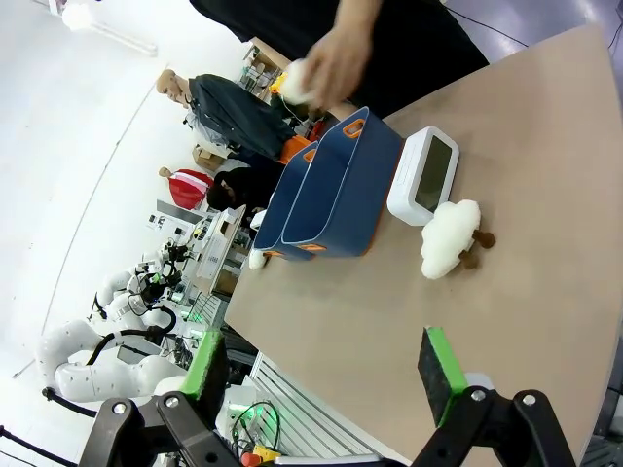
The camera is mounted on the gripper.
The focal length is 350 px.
1. In this image, is the spot at pixel (x=119, y=39) over 200 cm away from the camera? Write 1 for yes and 0 for no.
1
2. Give me the range from the camera to the spot at pixel (x=472, y=161). Give it in centimeters. Roughly is fine.
46 cm
3. What's the camera's distance to the spot at pixel (x=598, y=212) in centimeters? Roughly is fine.
26 cm
4. Q: distance between the spot at pixel (x=232, y=67) and the spot at pixel (x=598, y=212) in centimeters? Roughly is fine.
510 cm
5. What is the true 3D distance from the spot at pixel (x=186, y=52) to the spot at pixel (x=134, y=141) in centimeters? Roughly is fine.
149 cm
